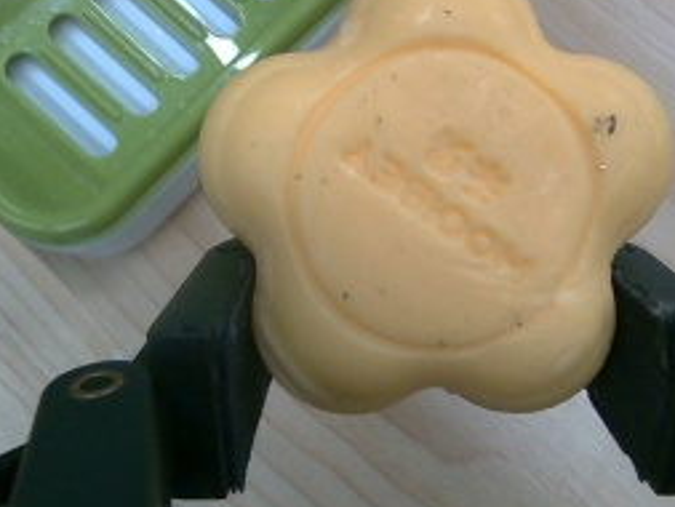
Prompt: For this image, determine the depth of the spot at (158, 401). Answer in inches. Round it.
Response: 3 in

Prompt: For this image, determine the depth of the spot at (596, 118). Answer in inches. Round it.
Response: 2 in

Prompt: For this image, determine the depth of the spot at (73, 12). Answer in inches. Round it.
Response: 7 in

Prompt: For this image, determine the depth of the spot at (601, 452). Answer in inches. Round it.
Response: 6 in

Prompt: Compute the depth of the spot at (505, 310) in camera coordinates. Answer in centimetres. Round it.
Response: 6 cm

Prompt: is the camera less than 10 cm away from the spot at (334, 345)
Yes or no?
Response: yes

